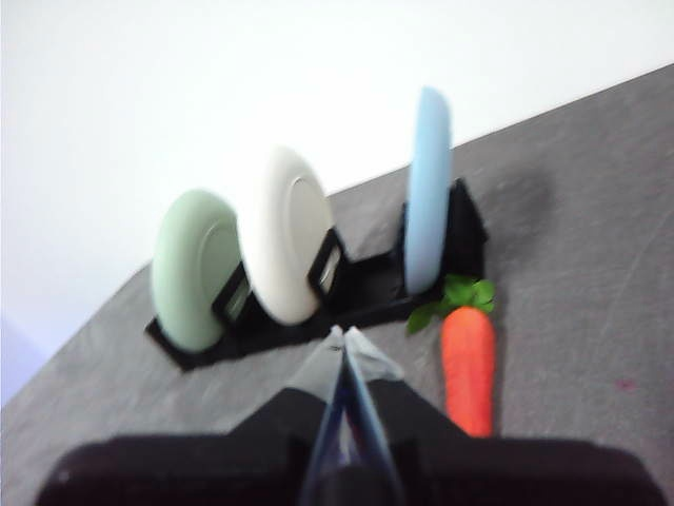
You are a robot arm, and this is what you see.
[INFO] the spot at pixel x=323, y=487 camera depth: 8.8 cm.
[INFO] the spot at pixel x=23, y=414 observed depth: 75.1 cm.
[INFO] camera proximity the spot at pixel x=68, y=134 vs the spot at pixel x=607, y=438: The spot at pixel x=607, y=438.
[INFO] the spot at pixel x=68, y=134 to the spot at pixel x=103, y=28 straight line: 23.9 cm.
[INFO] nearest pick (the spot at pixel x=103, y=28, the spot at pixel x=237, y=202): The spot at pixel x=237, y=202.
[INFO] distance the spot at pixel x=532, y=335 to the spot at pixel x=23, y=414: 77.8 cm.
